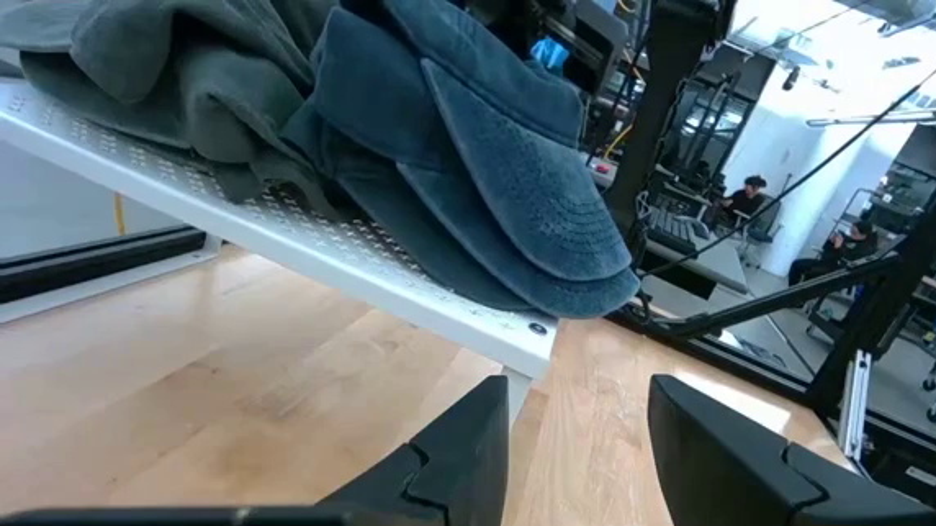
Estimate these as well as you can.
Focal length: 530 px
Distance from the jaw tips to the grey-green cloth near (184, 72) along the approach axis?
15.1 centimetres ahead.
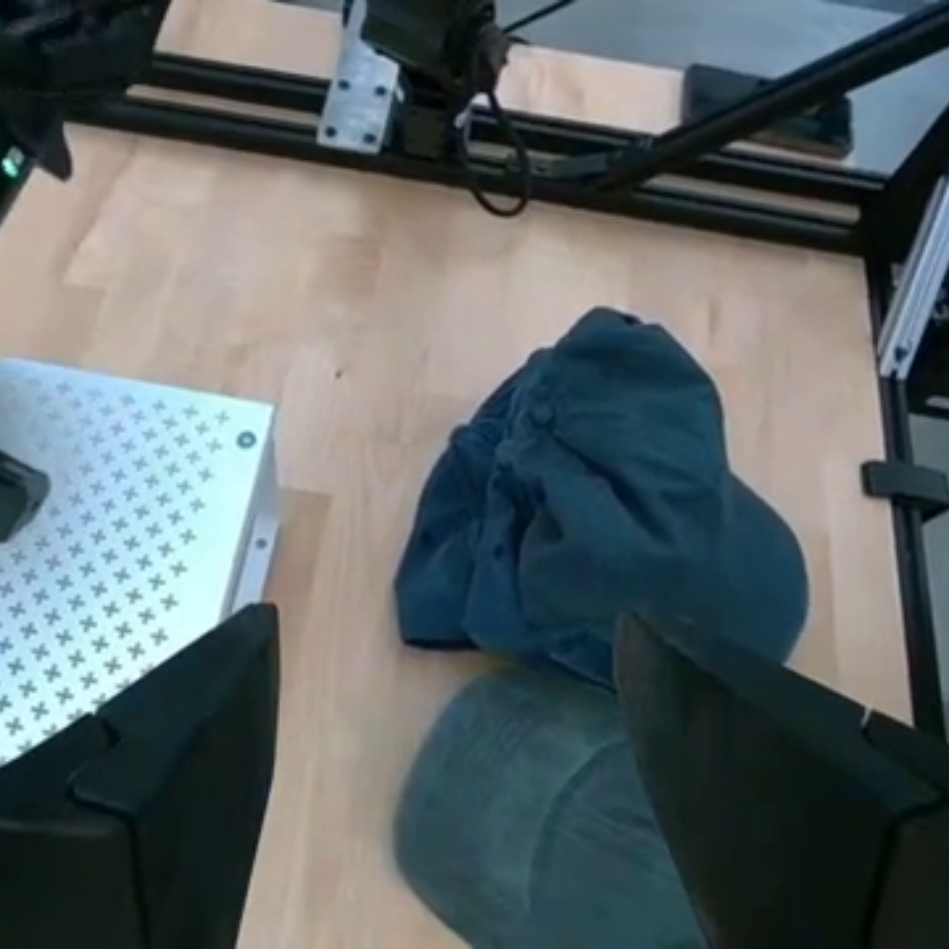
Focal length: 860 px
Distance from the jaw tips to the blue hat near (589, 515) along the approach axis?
29.7 centimetres ahead.
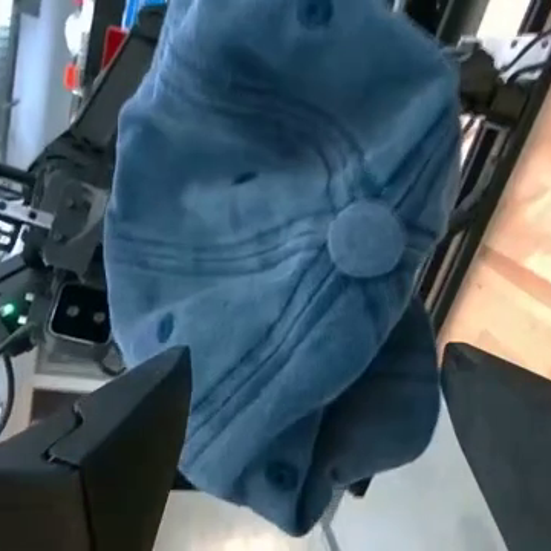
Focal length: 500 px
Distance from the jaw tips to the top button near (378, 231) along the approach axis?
3.1 centimetres ahead.
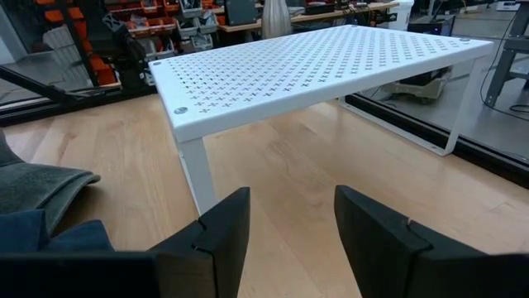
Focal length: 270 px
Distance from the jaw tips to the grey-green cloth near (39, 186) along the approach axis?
14.8 centimetres ahead.
